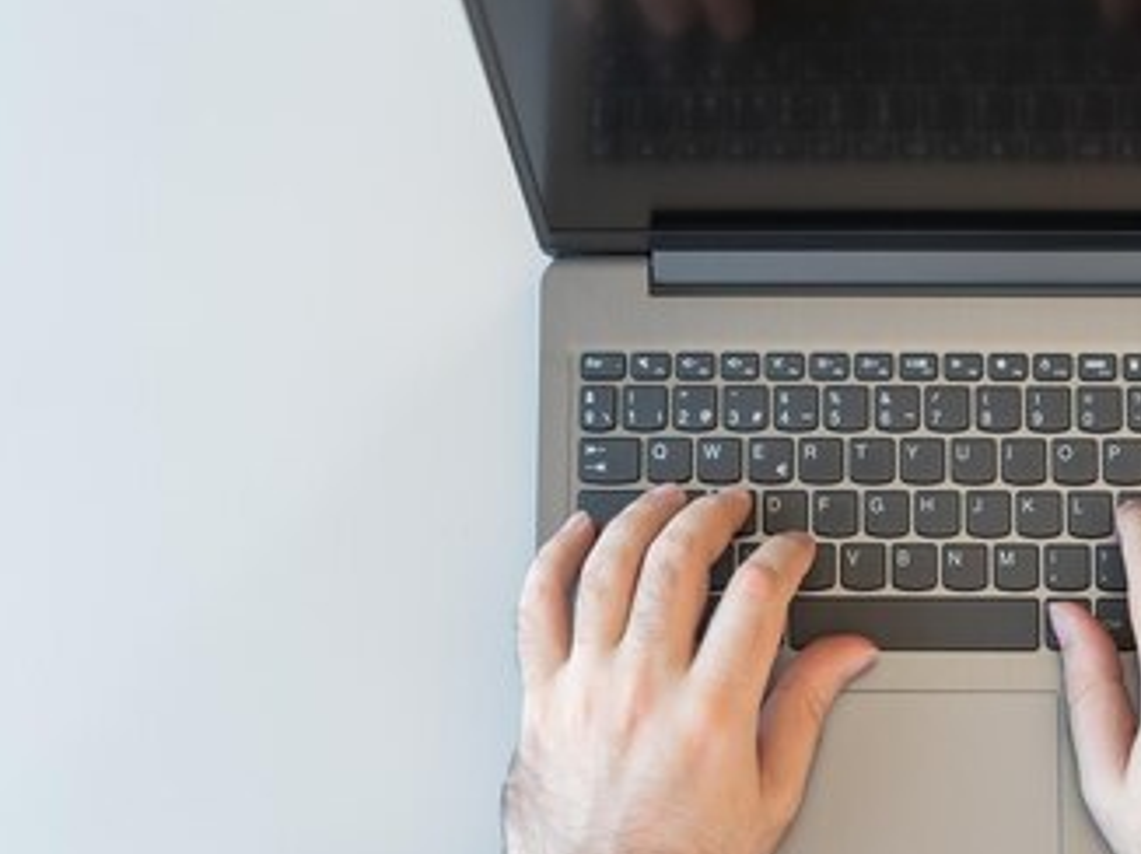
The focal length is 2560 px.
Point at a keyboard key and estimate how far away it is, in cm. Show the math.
Pixel: (918, 621)
Endpoints: (789, 617), (1041, 628)
Apparent size = sqrt((1041 - 789)^2 + (628 - 617)^2) = 252 px
Physical size ≈ 9.1 cm
Depth = focal length * physical size / apparent size = 2560 * 9.1 / 252 = 92.4 cm
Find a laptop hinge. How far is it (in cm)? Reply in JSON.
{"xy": [1027, 271], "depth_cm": 94.3}
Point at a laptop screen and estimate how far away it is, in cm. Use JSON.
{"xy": [1044, 82], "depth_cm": 85.5}
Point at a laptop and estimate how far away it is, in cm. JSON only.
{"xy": [1055, 330], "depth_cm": 94.2}
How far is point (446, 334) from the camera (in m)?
0.974
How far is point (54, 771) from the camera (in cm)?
95.9
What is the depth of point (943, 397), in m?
0.941
